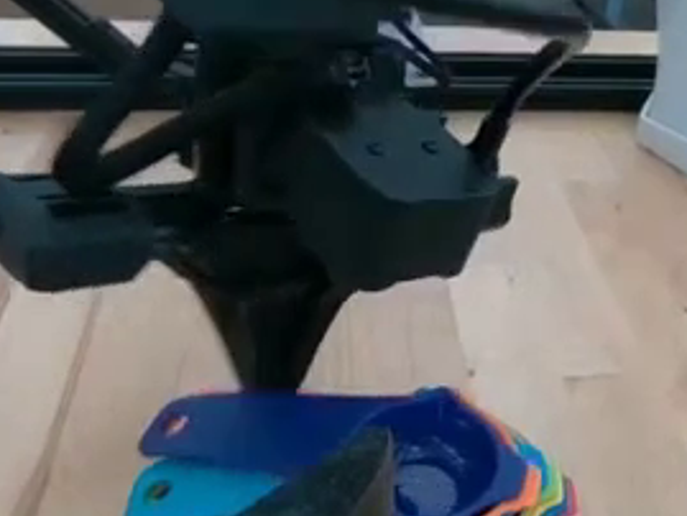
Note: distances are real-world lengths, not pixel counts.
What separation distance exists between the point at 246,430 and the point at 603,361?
20.6 cm

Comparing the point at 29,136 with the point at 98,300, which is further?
the point at 29,136

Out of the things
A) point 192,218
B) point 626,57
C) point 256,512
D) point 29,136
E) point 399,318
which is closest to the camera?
point 256,512

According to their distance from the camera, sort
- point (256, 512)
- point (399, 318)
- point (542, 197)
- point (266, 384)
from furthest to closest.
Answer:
point (542, 197)
point (399, 318)
point (266, 384)
point (256, 512)

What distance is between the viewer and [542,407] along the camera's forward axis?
38.4cm

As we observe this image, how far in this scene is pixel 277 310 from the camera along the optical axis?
289mm

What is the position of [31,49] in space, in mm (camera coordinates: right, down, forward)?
(-232, -156, 677)

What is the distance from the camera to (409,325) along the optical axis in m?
0.44

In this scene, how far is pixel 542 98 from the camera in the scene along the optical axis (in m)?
0.65

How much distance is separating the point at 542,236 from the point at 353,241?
0.994 feet

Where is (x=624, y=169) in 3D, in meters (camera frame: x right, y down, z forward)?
(0.203, -0.064, 0.577)

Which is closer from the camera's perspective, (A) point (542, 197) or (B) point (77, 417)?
(B) point (77, 417)

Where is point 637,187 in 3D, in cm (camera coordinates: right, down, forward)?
(20.5, -4.9, 55.7)

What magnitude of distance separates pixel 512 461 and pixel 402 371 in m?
0.14

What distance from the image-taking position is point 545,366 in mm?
408

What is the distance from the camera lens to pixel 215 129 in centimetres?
25.4

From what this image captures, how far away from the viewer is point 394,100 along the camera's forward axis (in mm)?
256

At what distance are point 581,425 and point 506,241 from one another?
157mm

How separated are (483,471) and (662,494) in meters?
0.12

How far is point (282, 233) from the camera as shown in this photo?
268mm

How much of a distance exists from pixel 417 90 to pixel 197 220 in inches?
15.85

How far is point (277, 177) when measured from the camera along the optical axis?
24.7 centimetres

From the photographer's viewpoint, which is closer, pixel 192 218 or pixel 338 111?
pixel 338 111
